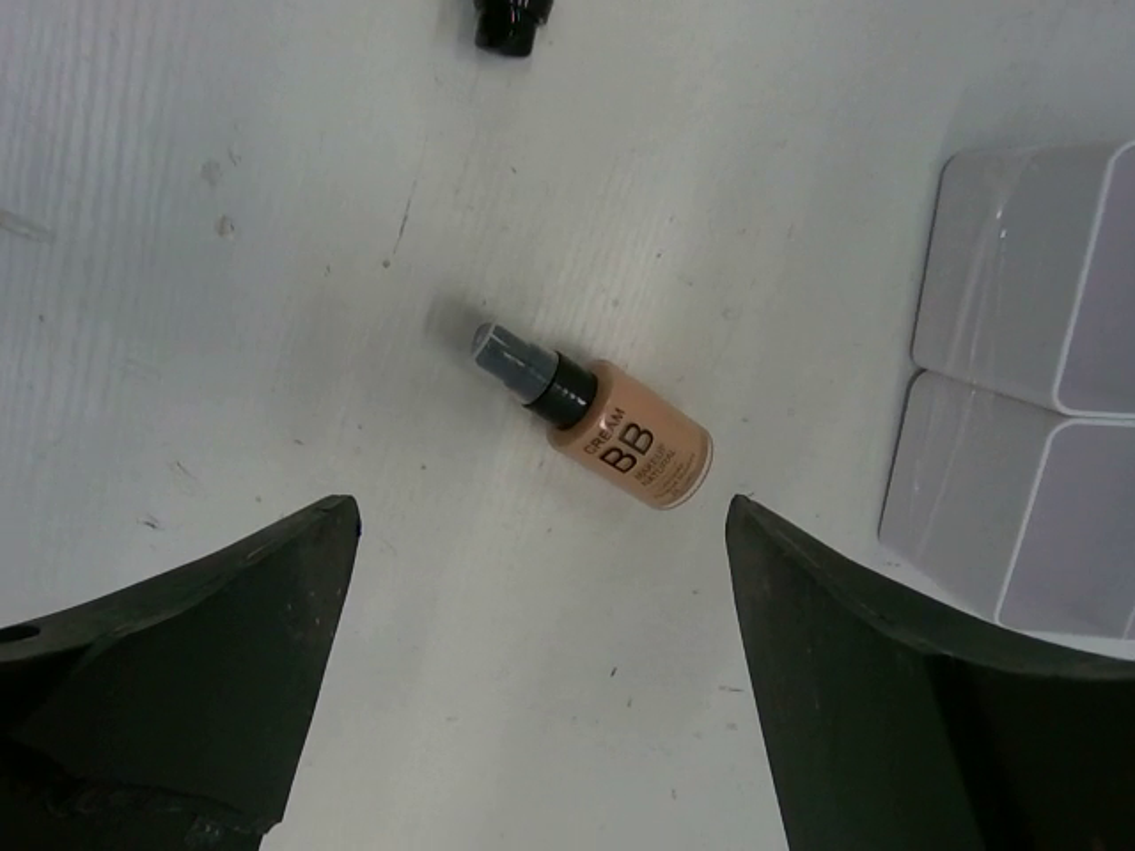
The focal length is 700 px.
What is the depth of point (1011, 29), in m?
0.278
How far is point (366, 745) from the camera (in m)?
0.282
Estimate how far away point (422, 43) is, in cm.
21.0
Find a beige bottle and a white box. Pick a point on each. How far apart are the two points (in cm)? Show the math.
Beige bottle: at (612, 424), depth ~ 23.3 cm
White box: at (1025, 311), depth ~ 25.7 cm
Difference in the image plane ~ 16.2 cm
Depth difference = 25.7 - 23.3 = 2.4 cm
Straight-line distance = sqrt(difference in the image plane**2 + depth difference**2) = sqrt(16.2**2 + 2.4**2) = 16.4 cm
